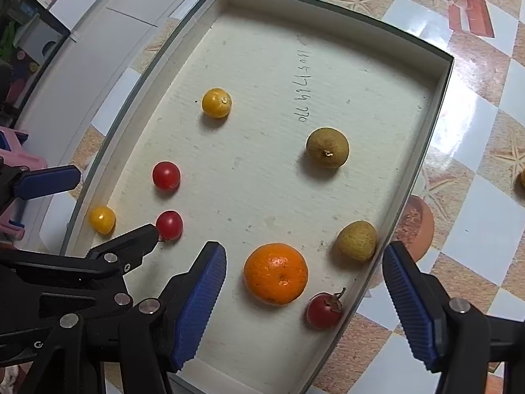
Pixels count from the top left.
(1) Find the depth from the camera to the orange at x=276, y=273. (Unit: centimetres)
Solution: 16.5 cm
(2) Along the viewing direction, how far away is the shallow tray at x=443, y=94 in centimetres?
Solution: 18.2 cm
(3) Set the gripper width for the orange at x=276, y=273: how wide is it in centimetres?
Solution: 4.0 cm
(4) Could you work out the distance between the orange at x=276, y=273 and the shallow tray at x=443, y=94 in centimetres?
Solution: 15.9 cm
